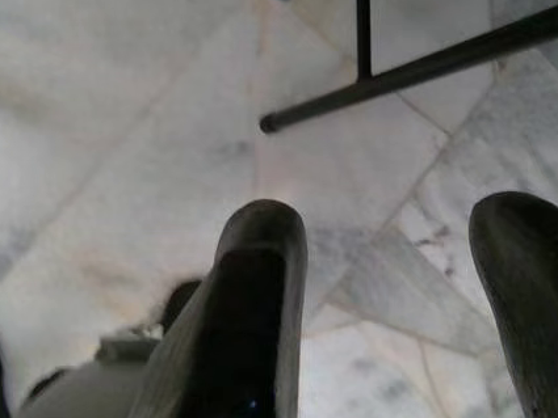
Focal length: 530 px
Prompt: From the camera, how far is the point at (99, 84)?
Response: About 67 centimeters from the camera.

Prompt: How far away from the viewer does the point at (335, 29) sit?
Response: 66 centimeters or so.

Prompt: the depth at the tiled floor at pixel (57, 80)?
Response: Approximately 67 centimeters.

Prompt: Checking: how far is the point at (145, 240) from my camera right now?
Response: Roughly 66 centimeters.

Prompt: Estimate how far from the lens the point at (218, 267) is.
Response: The point at (218, 267) sits about 8 centimeters away.

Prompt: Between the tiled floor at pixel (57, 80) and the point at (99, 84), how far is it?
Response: The distance is about 5 centimeters.

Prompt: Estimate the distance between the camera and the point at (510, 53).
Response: Around 37 centimeters.

